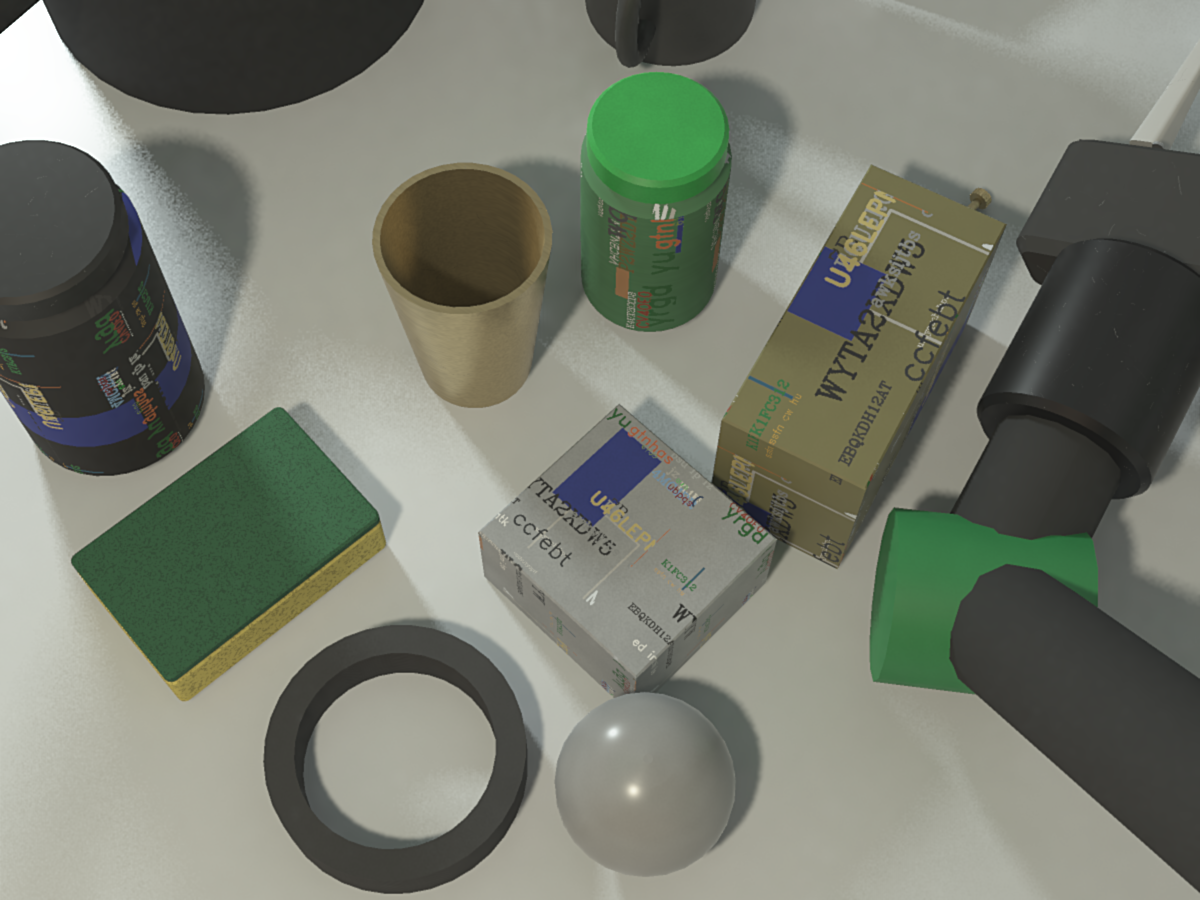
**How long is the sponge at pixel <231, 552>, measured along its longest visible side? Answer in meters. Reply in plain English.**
Taking its longest dimension, the sponge at pixel <231, 552> measures about 0.104 m.

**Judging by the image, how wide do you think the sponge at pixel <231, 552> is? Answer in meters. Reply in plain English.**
The span of the sponge at pixel <231, 552> from edge to edge is 0.072 m.

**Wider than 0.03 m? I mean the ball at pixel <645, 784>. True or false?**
True

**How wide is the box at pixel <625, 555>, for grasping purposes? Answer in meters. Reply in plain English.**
Measured across, the box at pixel <625, 555> comes to 0.093 m.

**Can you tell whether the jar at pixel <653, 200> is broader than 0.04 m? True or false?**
True

